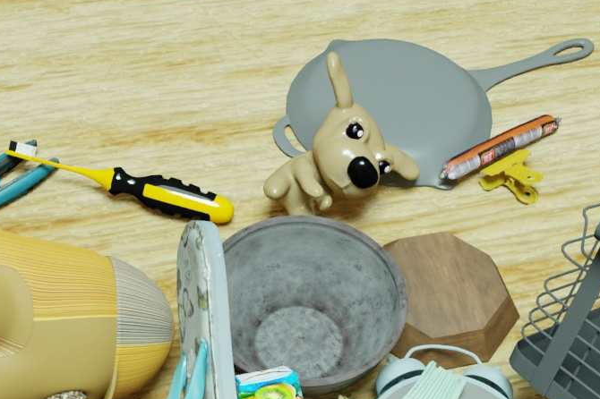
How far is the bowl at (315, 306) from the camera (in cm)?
59.4
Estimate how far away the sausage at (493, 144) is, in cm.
73.4
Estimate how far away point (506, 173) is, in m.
0.69
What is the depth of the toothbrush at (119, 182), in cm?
68.0
